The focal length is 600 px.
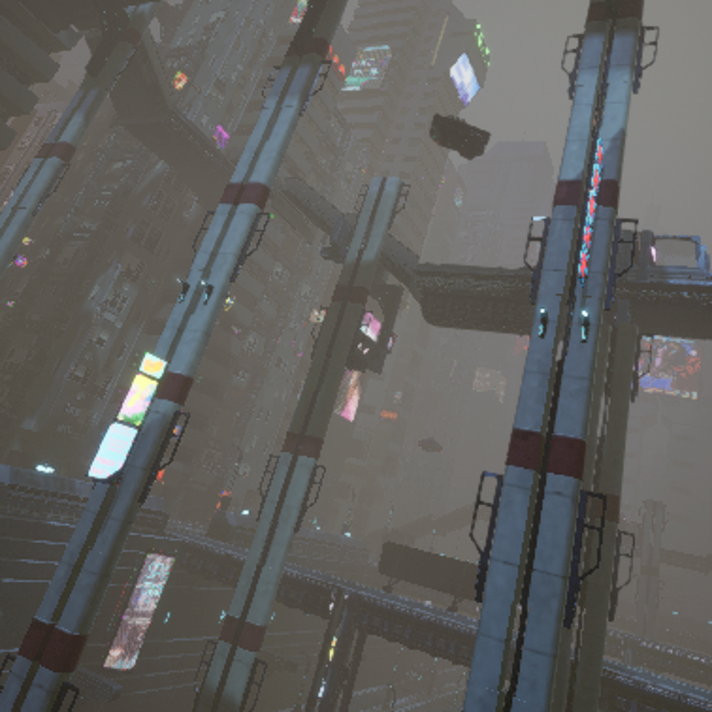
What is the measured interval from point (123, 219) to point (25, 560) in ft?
88.5

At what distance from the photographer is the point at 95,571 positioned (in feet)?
77.5

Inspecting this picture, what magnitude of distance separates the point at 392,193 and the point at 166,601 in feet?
101

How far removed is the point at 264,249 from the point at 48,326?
69.5ft

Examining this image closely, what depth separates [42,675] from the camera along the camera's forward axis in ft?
75.7

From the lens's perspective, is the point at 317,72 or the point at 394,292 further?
the point at 394,292

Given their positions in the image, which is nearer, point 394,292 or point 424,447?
point 394,292

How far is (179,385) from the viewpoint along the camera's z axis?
2511 cm

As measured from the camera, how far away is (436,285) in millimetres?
35776

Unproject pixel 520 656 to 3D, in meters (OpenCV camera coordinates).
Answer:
(4.53, 7.82, 16.92)

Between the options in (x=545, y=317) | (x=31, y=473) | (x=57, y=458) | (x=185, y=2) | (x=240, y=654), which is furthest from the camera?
(x=185, y=2)

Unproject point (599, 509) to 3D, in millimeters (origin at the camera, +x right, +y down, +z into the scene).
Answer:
(10600, 6429, 25874)

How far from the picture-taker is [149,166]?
2083 inches

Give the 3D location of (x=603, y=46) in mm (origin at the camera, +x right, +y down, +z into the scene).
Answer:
(9885, -12396, 21423)

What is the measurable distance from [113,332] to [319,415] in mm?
24080

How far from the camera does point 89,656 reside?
40.1 meters

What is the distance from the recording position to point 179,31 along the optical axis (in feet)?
196

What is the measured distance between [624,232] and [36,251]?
4833 centimetres

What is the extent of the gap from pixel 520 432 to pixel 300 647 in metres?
47.9

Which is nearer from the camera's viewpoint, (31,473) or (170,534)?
(31,473)

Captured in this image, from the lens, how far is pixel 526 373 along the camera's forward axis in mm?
18514

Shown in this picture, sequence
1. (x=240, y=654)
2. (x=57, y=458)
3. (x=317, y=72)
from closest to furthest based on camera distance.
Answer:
1. (x=317, y=72)
2. (x=240, y=654)
3. (x=57, y=458)

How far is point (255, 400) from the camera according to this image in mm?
69671
